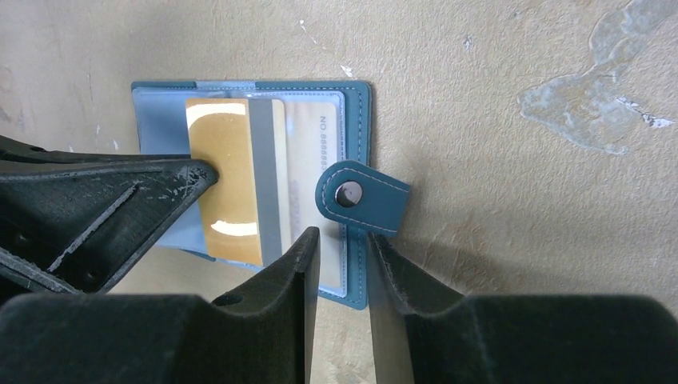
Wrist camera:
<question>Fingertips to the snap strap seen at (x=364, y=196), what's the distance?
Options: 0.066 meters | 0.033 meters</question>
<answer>0.033 meters</answer>
